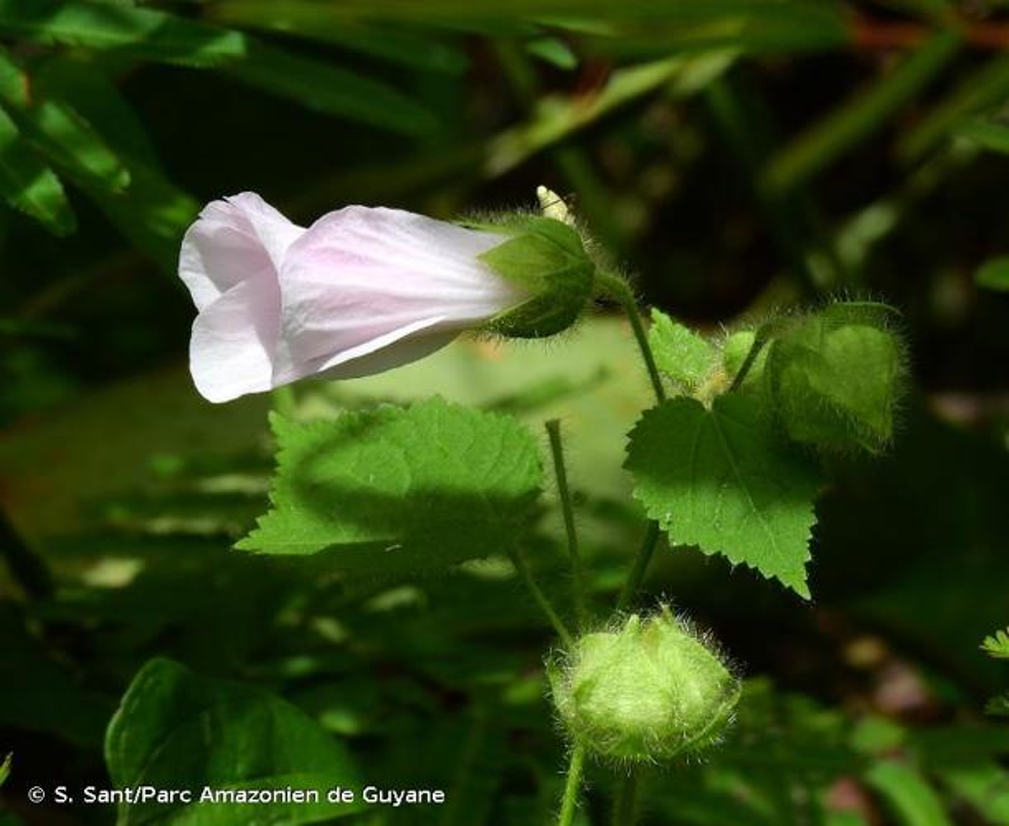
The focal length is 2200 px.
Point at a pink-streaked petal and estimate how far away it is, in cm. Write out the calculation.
Location: (383, 286)
Opposite edges: (284, 309), (499, 243)
Size in the image = sqrt((499 - 284)^2 + (309 - 243)^2) = 225 px
Physical size ≈ 2.5 cm
Distance from the camera = focal length * physical size / size in the image = 2200 * 2.5 / 225 = 24.4 cm
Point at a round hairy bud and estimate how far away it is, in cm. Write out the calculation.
Location: (644, 691)
Opposite edges: (552, 689), (738, 694)
Size in the image = sqrt((738 - 552)^2 + (694 - 689)^2) = 186 px
Physical size ≈ 2.0 cm
Distance from the camera = focal length * physical size / size in the image = 2200 * 2.0 / 186 = 23.7 cm
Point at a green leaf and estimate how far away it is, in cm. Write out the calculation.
Location: (400, 488)
Opposite edges: (271, 498), (539, 474)
Size in the image = sqrt((539 - 271)^2 + (498 - 474)^2) = 269 px
Physical size ≈ 3.1 cm
Distance from the camera = focal length * physical size / size in the image = 2200 * 3.1 / 269 = 25.4 cm
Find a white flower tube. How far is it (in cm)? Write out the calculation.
Location: (331, 293)
Opposite edges: (195, 303), (522, 286)
Size in the image = sqrt((522 - 195)^2 + (303 - 286)^2) = 327 px
Physical size ≈ 3.6 cm
Distance from the camera = focal length * physical size / size in the image = 2200 * 3.6 / 327 = 24.2 cm
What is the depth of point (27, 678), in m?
0.291
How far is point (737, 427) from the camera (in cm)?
24.5
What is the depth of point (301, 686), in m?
0.311
